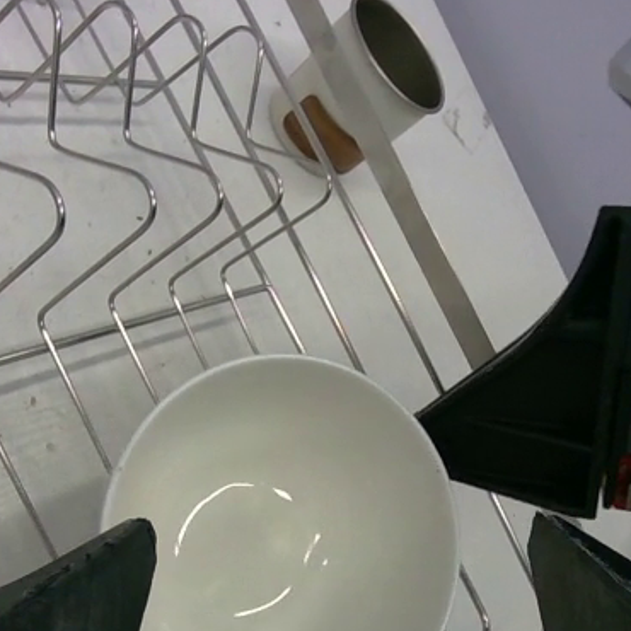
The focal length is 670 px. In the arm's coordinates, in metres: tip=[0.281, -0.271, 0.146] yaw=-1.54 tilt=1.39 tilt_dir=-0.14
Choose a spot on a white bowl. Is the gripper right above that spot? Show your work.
White bowl: at (295, 493)
Going straight down, the gripper lands at: (91, 612)
Offset right in the image ~ 0.039 m
Offset up in the image ~ 0.039 m
Image right, in the arm's axes = (cos(yaw), sin(yaw)) = (cos(-1.54), sin(-1.54)) = (0.031, -1.000)
Image up, in the arm's axes = (-sin(yaw), cos(yaw)) = (1.000, 0.031)
Move = offset right * image right + offset up * image up = 0.039 * (0.031, -1.000) + 0.039 * (1.000, 0.031) = (0.040, -0.038) m
New position = tip + move = (0.281, -0.271) + (0.040, -0.038) = (0.321, -0.309) m
Length of the move = sqrt(0.040**2 + (-0.038)**2) = 0.055 m
Lined up (within 0.02 m)? 0.055 >= 0.02, so no
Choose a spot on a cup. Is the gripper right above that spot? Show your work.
Cup: at (413, 79)
Going straight down, the gripper lands at: (91, 612)
Offset right in the image ~ 0.107 m
Offset up in the image ~ 0.334 m
Image right, in the arm's axes = (cos(yaw), sin(yaw)) = (cos(-1.54), sin(-1.54)) = (0.031, -1.000)
Image up, in the arm's axes = (-sin(yaw), cos(yaw)) = (1.000, 0.031)
Move = offset right * image right + offset up * image up = 0.107 * (0.031, -1.000) + 0.334 * (1.000, 0.031) = (0.337, -0.097) m
New position = tip + move = (0.281, -0.271) + (0.337, -0.097) = (0.618, -0.368) m
Length of the move = sqrt(0.337**2 + (-0.097)**2) = 0.351 m
Lined up (within 0.02 m)? 0.351 >= 0.02, so no
